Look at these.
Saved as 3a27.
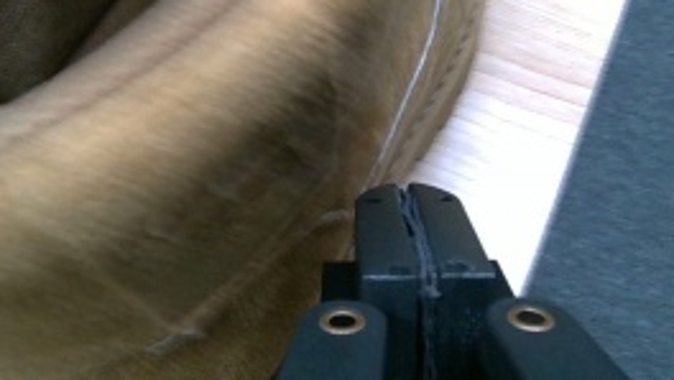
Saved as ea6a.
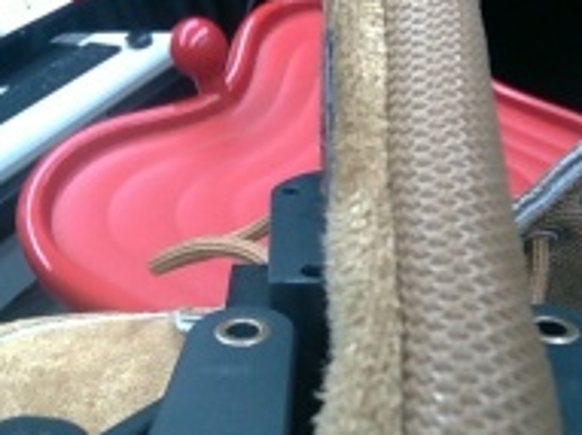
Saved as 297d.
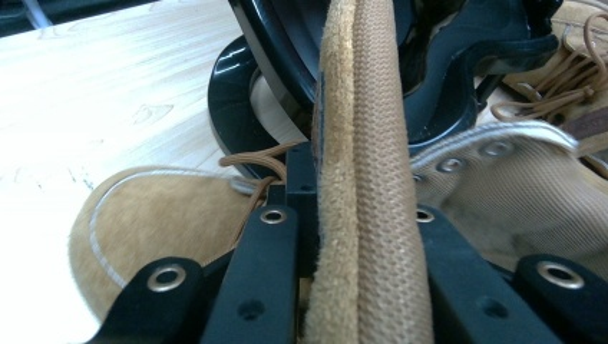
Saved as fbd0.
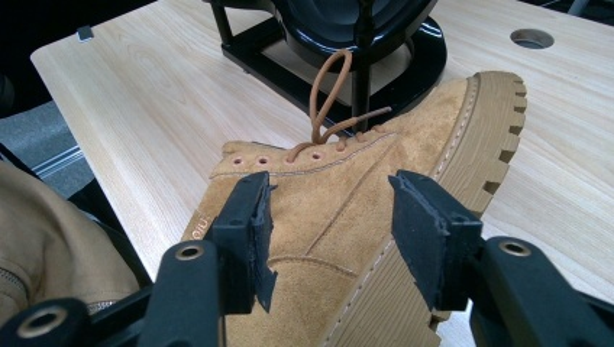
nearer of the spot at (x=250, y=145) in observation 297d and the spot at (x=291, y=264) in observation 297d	the spot at (x=291, y=264) in observation 297d
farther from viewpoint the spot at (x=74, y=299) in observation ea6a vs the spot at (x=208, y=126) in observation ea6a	the spot at (x=208, y=126) in observation ea6a
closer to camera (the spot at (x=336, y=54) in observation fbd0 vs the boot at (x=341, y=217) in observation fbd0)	the boot at (x=341, y=217) in observation fbd0
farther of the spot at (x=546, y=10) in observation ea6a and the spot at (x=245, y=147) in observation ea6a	the spot at (x=546, y=10) in observation ea6a
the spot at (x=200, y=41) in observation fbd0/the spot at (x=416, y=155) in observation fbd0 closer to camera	the spot at (x=416, y=155) in observation fbd0
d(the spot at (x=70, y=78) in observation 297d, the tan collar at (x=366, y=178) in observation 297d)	33.6 cm
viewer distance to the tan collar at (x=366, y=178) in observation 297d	7.0 cm
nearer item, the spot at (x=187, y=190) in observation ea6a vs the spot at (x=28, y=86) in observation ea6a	the spot at (x=187, y=190) in observation ea6a
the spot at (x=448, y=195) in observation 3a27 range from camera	10.7 cm
